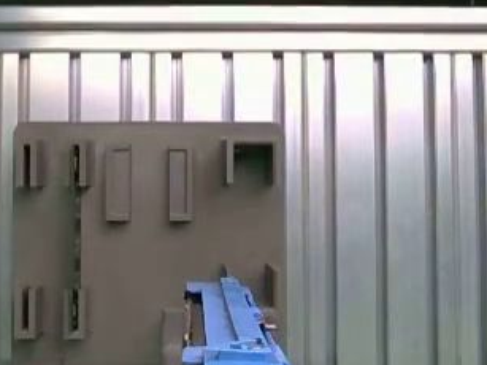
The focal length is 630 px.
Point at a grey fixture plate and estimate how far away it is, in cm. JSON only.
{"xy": [148, 229], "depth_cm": 47.3}
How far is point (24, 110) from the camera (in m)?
0.486
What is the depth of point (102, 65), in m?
0.489
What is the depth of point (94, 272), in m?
0.471
